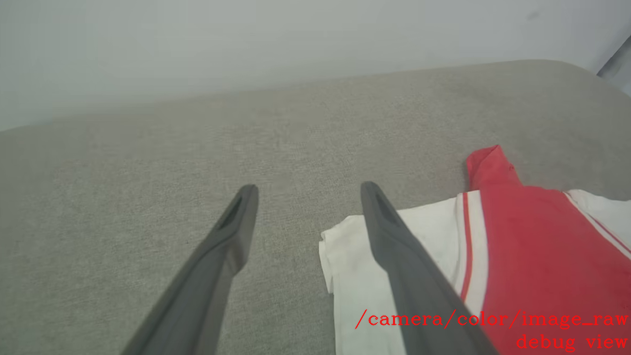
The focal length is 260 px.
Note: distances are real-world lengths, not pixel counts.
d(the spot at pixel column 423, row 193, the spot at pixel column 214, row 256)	9 inches.
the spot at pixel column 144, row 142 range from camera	11 inches.
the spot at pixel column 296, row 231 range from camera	9 inches.
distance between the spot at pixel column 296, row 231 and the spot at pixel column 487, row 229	6 inches.
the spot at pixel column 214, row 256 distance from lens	3 inches.
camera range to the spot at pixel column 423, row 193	10 inches.
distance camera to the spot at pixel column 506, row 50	25 inches.
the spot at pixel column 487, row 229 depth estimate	7 inches.
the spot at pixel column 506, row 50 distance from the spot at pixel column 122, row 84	35 inches.
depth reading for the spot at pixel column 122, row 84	18 inches.
